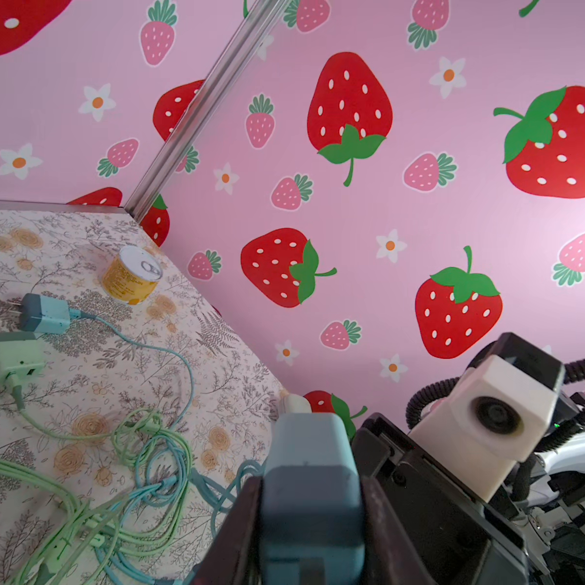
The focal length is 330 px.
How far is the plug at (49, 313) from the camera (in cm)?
40.3
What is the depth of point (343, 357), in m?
0.773
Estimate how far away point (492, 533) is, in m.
0.162
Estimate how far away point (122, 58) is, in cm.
51.4
